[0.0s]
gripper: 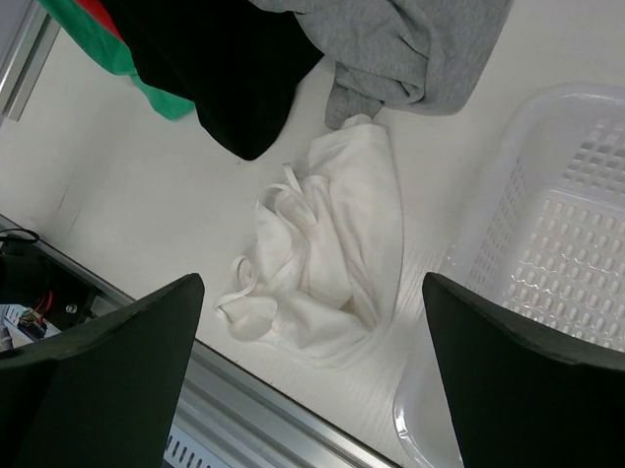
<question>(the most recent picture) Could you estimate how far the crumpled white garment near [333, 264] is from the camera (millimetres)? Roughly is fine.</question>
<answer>378 mm.</answer>
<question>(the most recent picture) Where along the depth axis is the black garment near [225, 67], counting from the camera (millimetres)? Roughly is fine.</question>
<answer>387 mm.</answer>
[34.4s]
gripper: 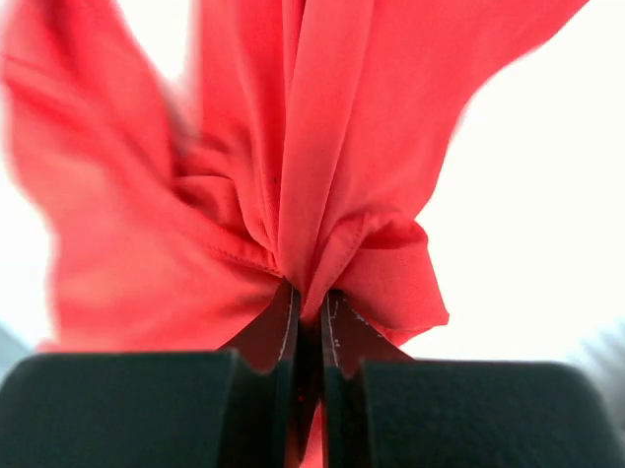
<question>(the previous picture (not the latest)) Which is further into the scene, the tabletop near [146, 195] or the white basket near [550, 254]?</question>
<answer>The tabletop.</answer>
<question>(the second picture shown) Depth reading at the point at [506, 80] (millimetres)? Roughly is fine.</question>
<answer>203 mm.</answer>
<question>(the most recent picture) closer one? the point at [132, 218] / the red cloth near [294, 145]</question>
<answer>The red cloth near [294, 145].</answer>
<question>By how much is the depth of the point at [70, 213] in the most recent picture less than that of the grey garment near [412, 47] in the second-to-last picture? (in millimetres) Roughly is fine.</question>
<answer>148 mm.</answer>
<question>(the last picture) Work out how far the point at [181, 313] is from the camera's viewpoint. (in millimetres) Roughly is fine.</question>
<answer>197 mm.</answer>
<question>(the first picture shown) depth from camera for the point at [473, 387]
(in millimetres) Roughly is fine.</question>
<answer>104 mm.</answer>
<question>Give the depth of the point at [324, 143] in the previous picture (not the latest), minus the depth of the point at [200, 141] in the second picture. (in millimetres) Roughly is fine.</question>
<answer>198 mm.</answer>
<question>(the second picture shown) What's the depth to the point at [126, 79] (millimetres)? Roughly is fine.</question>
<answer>204 mm.</answer>
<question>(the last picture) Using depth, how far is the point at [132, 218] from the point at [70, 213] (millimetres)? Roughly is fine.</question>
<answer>41 mm.</answer>
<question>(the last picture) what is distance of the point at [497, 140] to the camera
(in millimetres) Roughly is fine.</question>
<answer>204 mm.</answer>
